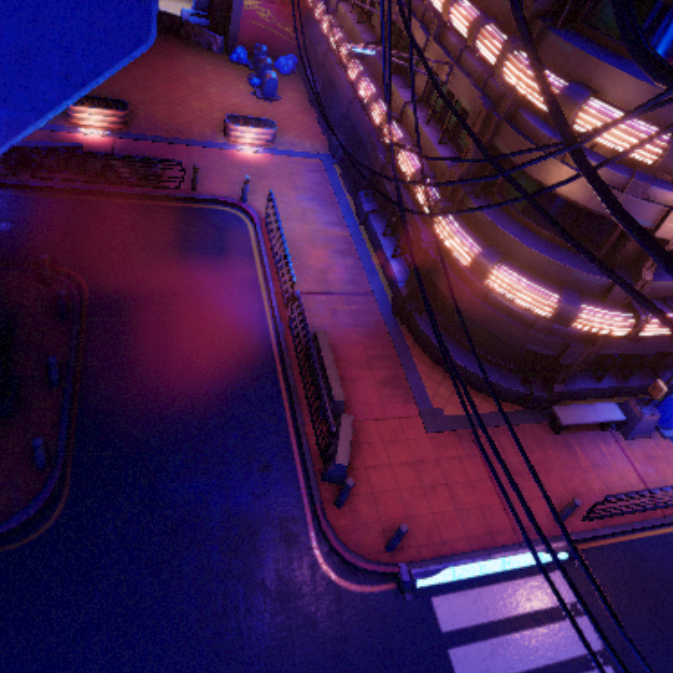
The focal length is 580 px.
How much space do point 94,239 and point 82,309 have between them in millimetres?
3166

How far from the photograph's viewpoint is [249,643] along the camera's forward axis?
40.6ft

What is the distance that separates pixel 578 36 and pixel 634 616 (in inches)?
544

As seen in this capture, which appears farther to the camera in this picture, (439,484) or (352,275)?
(352,275)

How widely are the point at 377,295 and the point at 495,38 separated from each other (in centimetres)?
929

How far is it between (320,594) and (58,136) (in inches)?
735

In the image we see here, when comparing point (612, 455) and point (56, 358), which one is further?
point (612, 455)

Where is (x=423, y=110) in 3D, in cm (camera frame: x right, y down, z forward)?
(294, -767, 1854)

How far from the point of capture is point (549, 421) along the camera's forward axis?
18075 mm

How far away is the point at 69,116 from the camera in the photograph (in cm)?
2224

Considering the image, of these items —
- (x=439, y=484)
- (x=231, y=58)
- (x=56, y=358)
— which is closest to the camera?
(x=56, y=358)

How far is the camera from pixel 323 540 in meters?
14.1

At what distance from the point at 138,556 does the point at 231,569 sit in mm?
1959

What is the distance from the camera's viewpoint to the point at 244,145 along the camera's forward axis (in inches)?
966

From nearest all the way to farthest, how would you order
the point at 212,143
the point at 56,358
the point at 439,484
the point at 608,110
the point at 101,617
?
1. the point at 608,110
2. the point at 101,617
3. the point at 56,358
4. the point at 439,484
5. the point at 212,143

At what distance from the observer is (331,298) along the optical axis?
63.5ft

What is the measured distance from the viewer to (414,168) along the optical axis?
57.1 feet

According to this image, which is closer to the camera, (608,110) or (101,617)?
(608,110)

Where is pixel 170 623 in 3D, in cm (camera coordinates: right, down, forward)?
(-321, 548, 1227)

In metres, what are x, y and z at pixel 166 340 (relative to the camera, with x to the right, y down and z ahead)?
(-4.78, -0.03, 16.79)

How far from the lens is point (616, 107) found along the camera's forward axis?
1151cm

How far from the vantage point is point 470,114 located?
15.3m

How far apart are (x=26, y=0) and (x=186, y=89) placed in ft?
80.8
